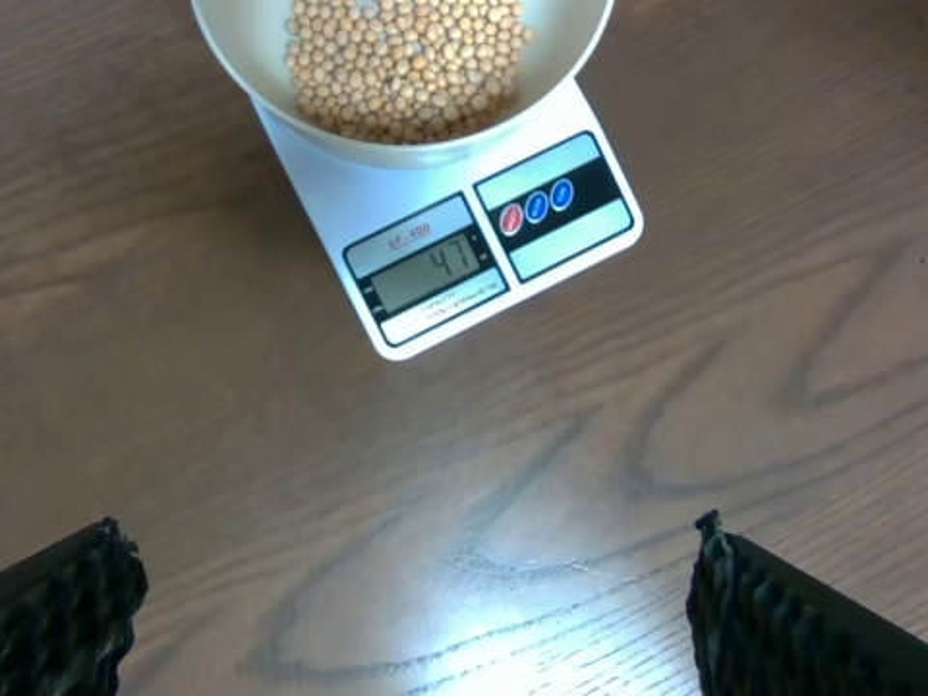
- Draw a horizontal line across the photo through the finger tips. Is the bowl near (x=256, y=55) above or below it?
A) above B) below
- A
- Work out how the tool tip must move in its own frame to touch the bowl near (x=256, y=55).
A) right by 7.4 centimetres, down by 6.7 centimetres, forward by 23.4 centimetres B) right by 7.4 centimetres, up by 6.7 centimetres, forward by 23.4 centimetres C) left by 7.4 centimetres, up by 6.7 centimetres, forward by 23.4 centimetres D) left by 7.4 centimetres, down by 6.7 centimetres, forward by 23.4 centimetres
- C
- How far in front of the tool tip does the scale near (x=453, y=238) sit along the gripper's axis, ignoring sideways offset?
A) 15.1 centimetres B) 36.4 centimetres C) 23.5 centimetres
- C
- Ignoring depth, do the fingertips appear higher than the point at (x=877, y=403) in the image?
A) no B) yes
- A
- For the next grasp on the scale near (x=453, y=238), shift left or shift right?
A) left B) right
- B
